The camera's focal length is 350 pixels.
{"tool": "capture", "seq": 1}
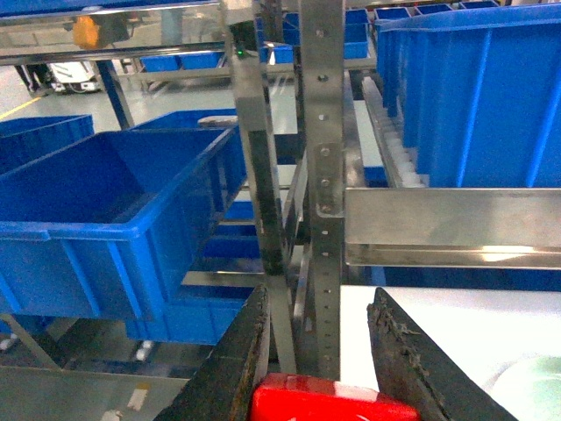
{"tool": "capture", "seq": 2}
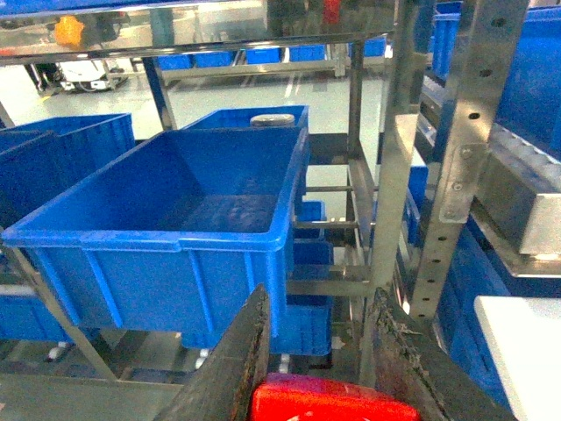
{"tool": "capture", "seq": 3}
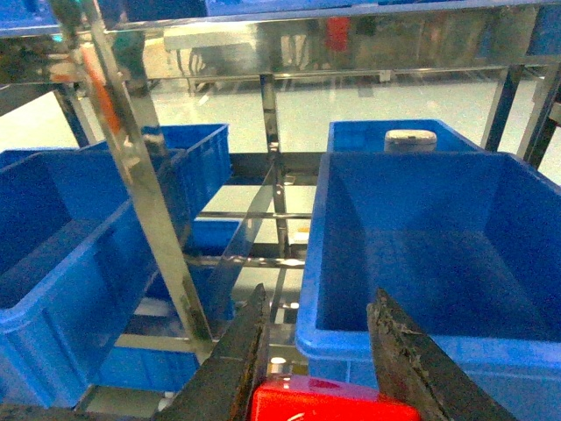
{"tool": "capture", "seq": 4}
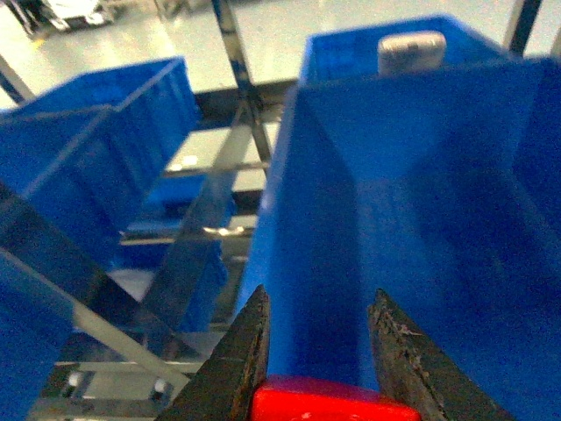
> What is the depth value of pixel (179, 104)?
86.0 cm.
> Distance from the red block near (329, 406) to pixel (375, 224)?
45.8 cm.
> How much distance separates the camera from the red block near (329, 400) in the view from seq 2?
6.8 cm.
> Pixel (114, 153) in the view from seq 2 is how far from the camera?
115.6 cm.
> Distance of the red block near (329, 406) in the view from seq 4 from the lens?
7.0 cm.
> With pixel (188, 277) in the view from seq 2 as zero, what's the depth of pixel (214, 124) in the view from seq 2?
71.5 cm.
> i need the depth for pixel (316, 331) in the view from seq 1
73.5 cm.
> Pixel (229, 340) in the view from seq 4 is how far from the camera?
7.5 cm.
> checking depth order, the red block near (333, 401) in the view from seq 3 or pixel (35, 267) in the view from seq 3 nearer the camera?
The red block near (333, 401) in the view from seq 3.
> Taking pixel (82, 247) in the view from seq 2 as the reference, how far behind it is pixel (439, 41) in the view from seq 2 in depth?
59.0 cm.
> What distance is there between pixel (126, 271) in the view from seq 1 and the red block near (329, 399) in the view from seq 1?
45.8 cm.
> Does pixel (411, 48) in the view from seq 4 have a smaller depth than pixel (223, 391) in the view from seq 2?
Nope.
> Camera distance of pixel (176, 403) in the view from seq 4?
6.0 cm.
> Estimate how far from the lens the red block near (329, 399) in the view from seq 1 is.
6.8 cm.
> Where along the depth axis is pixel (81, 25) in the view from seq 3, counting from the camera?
26.6 cm.
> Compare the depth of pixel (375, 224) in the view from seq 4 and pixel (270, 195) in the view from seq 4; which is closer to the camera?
Pixel (270, 195) in the view from seq 4.
